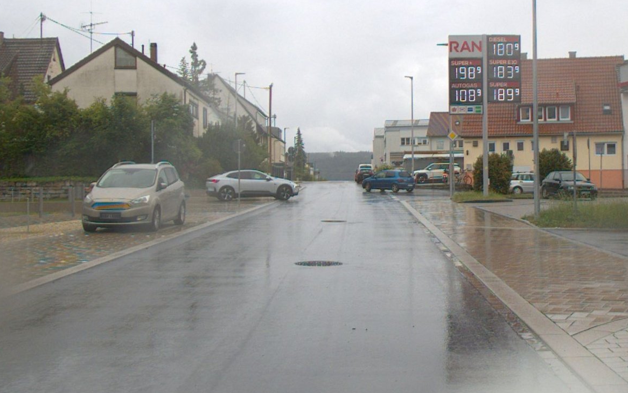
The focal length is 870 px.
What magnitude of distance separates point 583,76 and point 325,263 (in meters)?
55.2

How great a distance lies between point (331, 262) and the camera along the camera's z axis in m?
14.9

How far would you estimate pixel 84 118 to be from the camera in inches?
2164

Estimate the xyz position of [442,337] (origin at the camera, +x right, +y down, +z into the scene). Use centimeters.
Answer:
(120, 126, 809)

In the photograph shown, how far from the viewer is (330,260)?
49.6ft

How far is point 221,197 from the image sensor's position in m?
45.2

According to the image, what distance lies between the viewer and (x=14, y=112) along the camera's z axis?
184 feet

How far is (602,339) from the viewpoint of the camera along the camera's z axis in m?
7.74

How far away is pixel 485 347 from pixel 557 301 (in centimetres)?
274

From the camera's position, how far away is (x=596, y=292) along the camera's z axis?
10.6m

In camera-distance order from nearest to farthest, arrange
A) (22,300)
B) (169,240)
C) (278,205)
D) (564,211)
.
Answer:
(22,300), (169,240), (564,211), (278,205)

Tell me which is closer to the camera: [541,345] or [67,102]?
[541,345]

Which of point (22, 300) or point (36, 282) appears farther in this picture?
point (36, 282)

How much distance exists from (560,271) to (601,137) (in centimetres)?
5276

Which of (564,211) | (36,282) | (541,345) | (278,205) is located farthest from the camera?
(278,205)

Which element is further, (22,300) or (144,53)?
(144,53)

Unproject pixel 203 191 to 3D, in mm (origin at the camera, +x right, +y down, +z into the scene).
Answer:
(-6720, -301, 53924)

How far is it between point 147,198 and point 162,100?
3451 centimetres

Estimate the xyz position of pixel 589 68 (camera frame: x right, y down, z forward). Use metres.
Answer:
(21.32, -9.47, 65.62)

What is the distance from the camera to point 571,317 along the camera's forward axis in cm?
894

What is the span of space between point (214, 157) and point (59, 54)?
1967cm

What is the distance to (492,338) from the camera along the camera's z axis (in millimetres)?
8096

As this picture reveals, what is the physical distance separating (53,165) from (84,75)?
6.95 m
